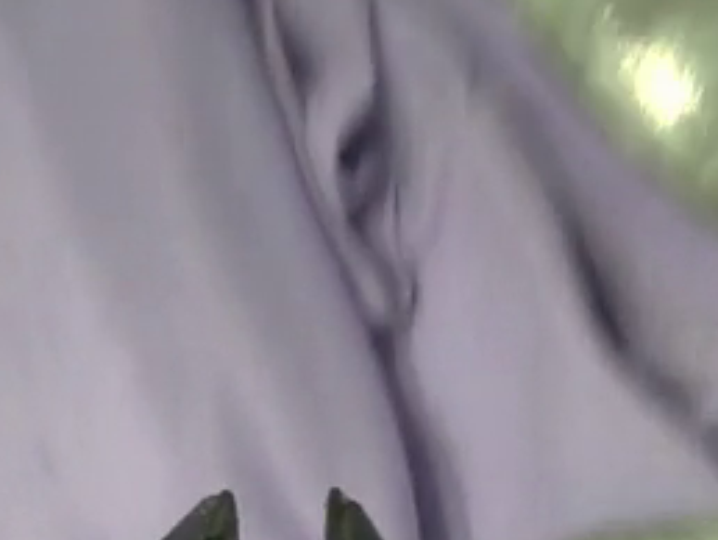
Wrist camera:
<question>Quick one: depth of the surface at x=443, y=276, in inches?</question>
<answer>10.0</answer>
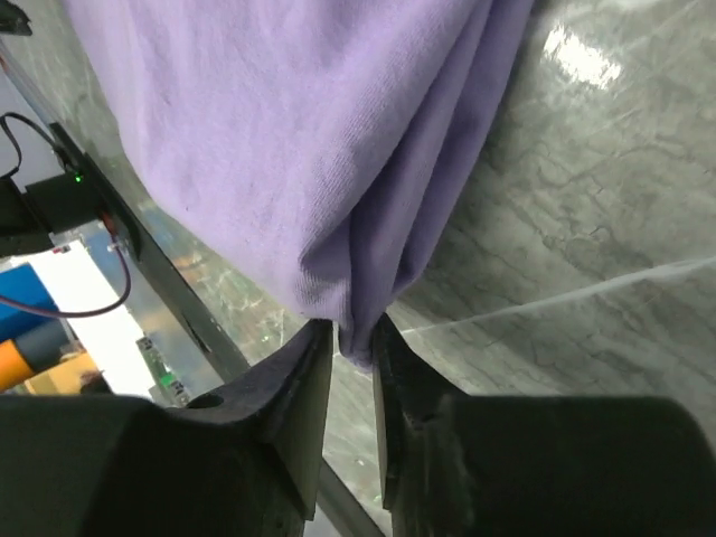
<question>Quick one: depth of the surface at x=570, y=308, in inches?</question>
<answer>4.7</answer>
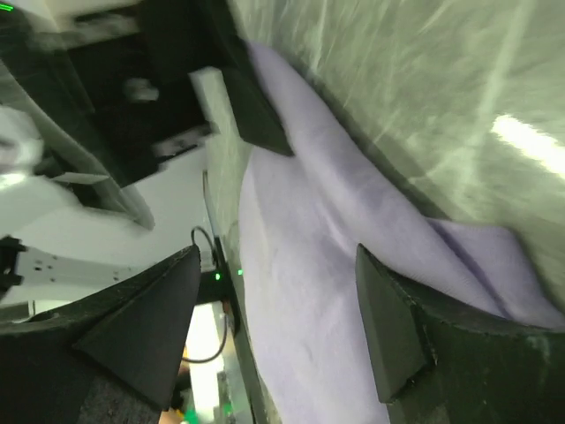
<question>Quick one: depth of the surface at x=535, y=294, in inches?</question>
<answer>3.2</answer>
